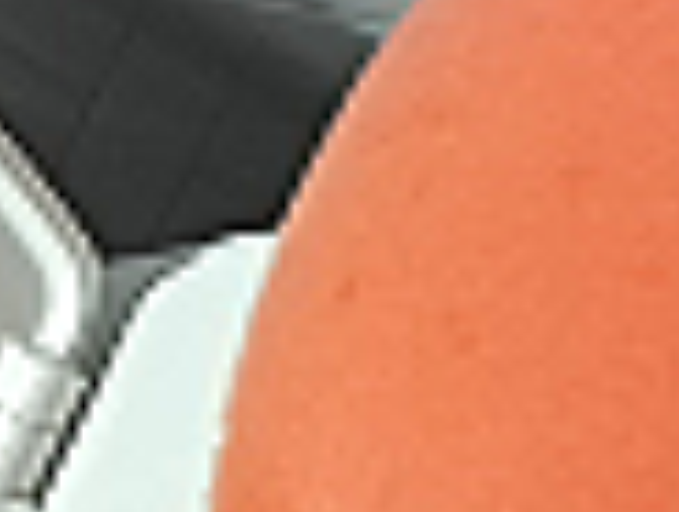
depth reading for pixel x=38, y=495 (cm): 29.3
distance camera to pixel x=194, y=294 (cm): 28.2
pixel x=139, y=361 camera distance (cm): 28.5
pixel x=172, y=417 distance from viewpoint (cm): 26.9
